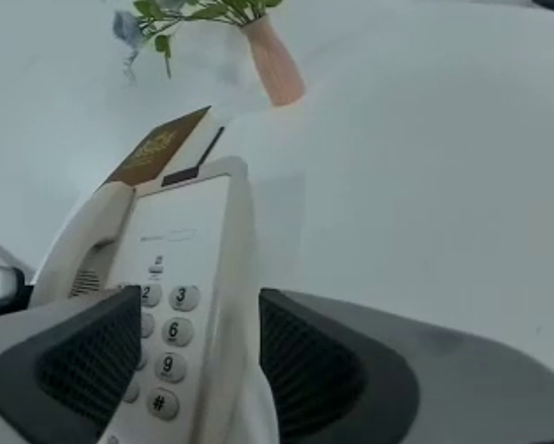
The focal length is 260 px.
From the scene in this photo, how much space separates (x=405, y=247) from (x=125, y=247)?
0.193 m

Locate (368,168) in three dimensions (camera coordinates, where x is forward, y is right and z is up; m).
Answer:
(0.233, 0.080, 0.044)

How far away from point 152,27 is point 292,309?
334 millimetres

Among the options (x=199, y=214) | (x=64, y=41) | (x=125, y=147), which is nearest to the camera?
(x=199, y=214)

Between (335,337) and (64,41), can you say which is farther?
(64,41)

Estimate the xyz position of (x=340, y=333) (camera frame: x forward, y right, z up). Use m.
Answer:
(0.081, 0.019, -0.033)

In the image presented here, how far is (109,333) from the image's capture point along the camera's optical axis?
3.34 inches

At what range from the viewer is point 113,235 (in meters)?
0.186

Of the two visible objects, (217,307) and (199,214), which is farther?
(199,214)

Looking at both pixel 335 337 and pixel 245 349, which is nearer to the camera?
pixel 335 337

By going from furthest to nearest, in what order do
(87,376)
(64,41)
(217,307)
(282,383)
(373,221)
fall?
(64,41)
(373,221)
(217,307)
(282,383)
(87,376)

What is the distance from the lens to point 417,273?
161 millimetres

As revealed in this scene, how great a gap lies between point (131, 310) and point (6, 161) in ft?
2.176

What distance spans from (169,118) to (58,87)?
0.246m

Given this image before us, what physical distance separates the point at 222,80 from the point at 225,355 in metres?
0.484

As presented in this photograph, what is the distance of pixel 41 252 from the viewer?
58.9 centimetres

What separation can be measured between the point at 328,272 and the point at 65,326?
15.4cm

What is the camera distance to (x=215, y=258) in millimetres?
148

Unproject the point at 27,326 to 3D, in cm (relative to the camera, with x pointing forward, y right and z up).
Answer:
(5.8, -7.3, -3.8)

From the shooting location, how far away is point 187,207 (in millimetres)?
176

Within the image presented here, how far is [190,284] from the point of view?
14.5 cm

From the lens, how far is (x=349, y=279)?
17.7 cm

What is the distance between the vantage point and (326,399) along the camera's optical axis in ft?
0.264
